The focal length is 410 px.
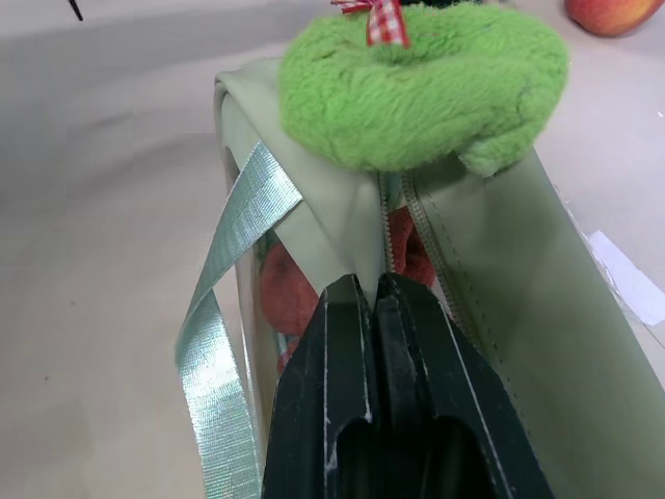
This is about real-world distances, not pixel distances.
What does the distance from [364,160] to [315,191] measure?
1.9 cm

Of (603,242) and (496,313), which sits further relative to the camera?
(603,242)

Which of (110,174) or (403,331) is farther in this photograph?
(110,174)

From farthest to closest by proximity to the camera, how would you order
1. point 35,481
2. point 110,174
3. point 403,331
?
point 110,174 > point 35,481 > point 403,331

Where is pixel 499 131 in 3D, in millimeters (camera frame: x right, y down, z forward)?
(36, -25, 86)

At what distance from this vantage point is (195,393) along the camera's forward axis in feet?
0.422

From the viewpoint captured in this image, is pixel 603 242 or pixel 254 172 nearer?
pixel 254 172

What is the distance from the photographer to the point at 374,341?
0.241ft

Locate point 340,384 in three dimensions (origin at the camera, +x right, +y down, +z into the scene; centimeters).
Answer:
(0.2, 2.0, 6.2)

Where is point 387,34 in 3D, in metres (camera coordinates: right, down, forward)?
(0.013, -0.045, 0.086)

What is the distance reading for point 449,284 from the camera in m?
0.107

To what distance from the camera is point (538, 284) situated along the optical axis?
0.100m

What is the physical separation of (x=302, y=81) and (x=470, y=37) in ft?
0.121

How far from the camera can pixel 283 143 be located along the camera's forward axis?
0.106 meters

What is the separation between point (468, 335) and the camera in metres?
0.105

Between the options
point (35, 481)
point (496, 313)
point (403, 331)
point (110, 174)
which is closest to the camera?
point (403, 331)

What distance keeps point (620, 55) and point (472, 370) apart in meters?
0.449

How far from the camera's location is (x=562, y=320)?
0.096m

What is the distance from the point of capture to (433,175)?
10.9cm

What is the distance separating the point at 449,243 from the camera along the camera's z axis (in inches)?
4.28

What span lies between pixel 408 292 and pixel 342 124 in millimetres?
36

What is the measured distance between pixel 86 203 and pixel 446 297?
0.239m

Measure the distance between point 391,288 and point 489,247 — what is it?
0.036 m
